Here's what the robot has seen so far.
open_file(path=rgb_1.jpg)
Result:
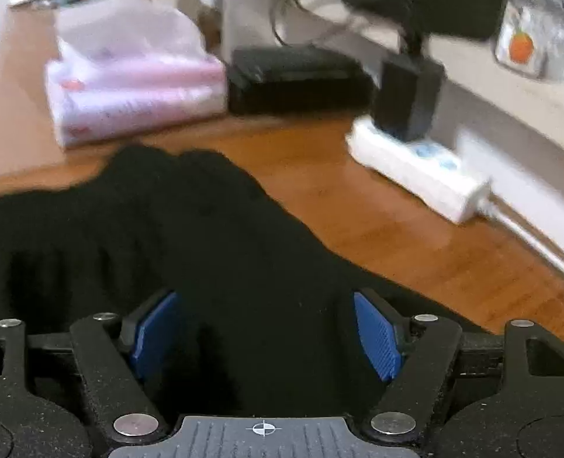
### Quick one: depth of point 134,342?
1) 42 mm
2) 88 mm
2

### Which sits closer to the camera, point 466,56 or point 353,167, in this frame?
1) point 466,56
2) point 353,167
1

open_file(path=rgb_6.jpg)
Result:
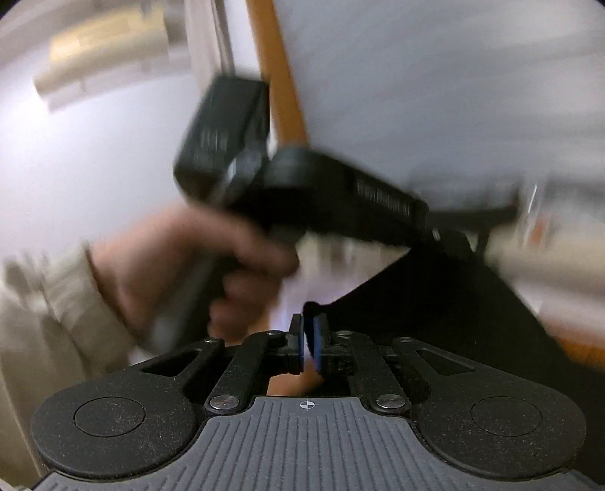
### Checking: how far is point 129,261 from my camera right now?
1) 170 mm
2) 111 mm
1

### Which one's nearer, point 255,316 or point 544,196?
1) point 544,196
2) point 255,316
2

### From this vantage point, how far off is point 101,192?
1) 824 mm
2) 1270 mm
2

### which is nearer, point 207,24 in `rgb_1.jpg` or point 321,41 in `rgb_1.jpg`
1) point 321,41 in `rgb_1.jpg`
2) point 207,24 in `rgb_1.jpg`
1

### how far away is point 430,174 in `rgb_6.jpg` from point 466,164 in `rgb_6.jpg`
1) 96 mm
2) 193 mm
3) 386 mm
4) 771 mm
1

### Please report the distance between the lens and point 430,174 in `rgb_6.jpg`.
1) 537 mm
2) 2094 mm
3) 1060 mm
1

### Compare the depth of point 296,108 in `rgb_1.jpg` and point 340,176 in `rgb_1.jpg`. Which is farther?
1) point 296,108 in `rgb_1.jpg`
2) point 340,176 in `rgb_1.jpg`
1

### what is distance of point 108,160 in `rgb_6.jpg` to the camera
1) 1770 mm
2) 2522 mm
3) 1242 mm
3

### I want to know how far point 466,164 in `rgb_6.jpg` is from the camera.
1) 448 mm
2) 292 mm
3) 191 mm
1

